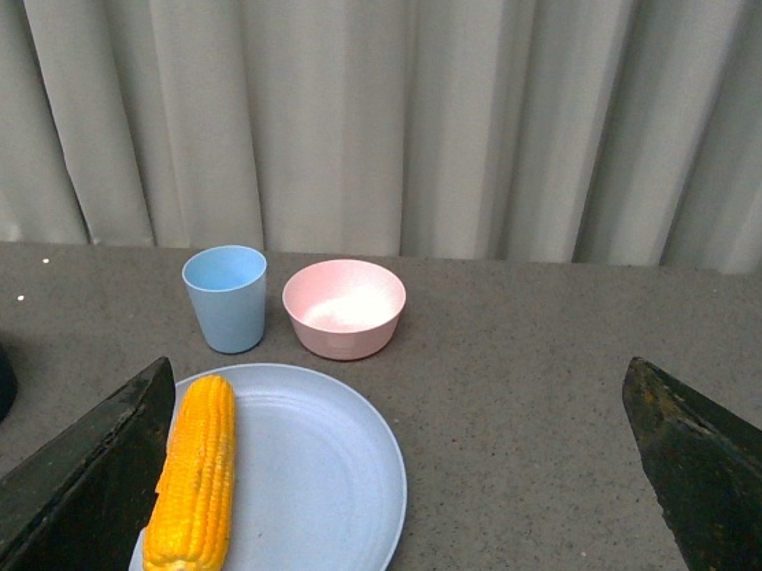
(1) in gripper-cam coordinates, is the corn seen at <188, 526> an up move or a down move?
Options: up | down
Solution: down
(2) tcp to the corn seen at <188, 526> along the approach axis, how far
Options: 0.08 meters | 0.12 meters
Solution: 0.12 meters
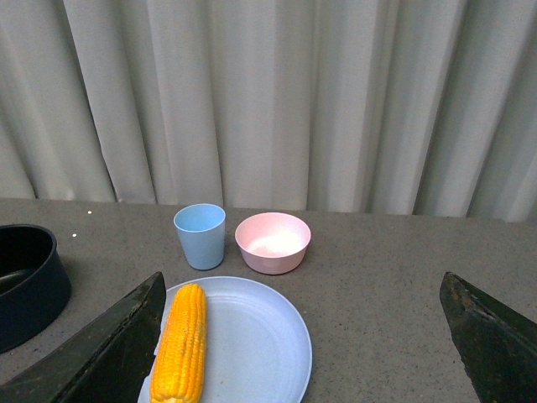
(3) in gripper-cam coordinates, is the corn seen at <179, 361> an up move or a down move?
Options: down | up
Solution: down
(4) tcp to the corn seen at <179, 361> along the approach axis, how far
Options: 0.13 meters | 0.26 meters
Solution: 0.13 meters
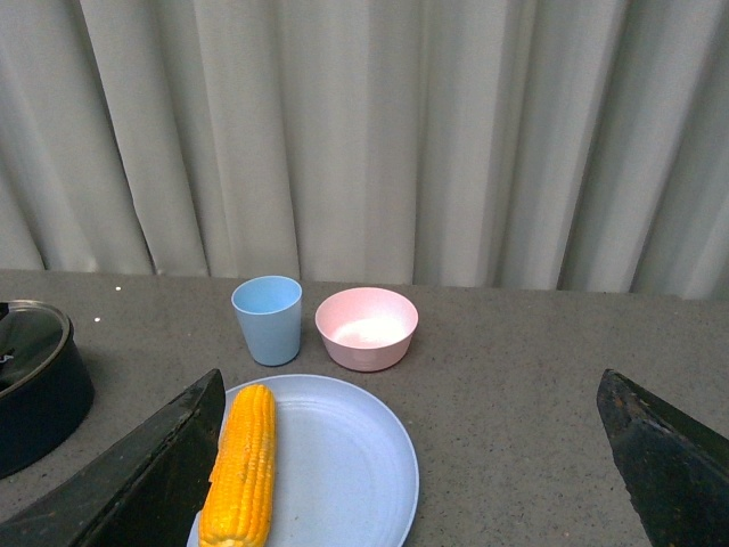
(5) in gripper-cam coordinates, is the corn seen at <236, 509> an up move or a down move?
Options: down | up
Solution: down
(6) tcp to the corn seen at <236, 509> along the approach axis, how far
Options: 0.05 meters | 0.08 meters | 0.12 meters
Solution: 0.12 meters
